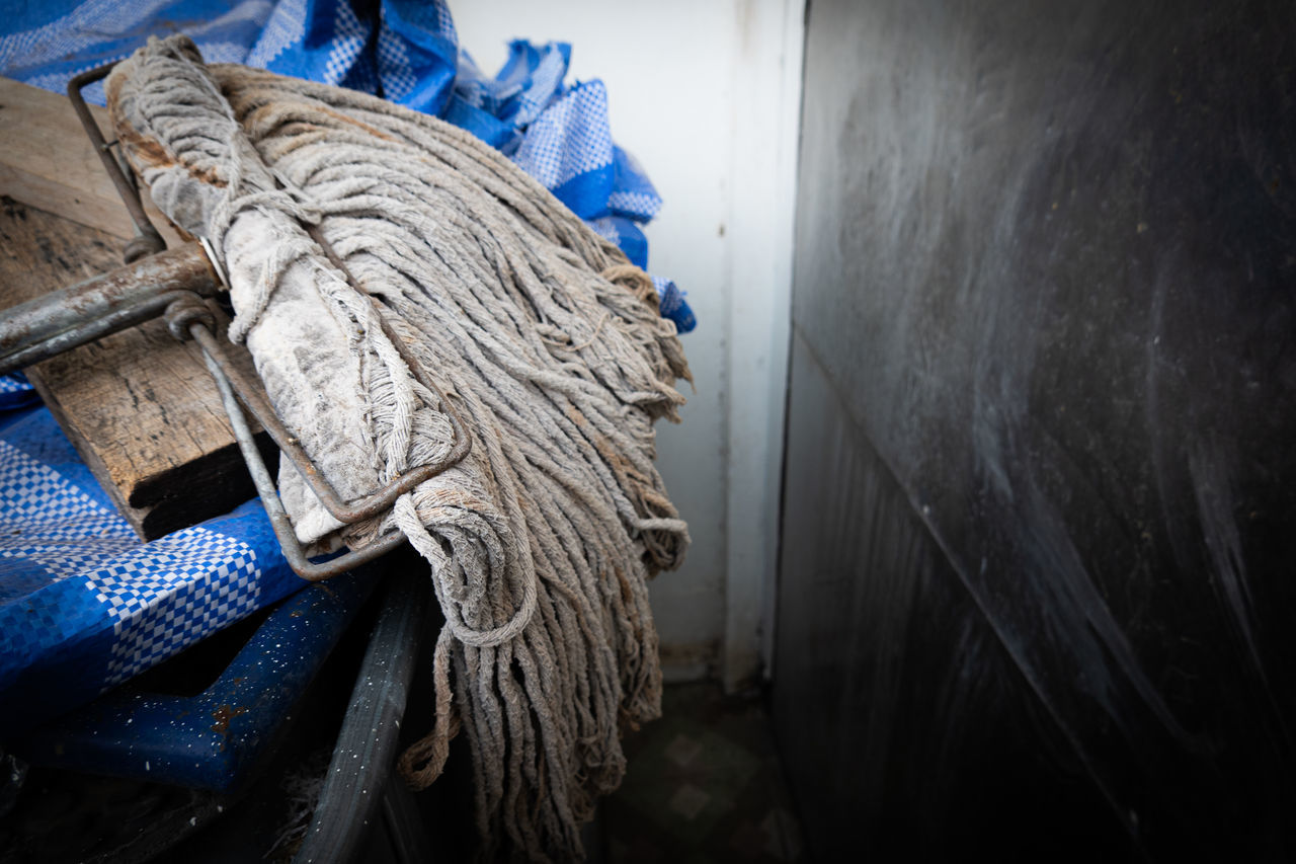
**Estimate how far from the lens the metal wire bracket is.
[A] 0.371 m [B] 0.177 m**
[A]

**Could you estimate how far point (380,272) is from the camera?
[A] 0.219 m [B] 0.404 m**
[B]

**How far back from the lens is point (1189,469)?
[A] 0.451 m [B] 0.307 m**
[B]

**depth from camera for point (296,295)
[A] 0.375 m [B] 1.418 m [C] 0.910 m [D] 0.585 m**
[A]

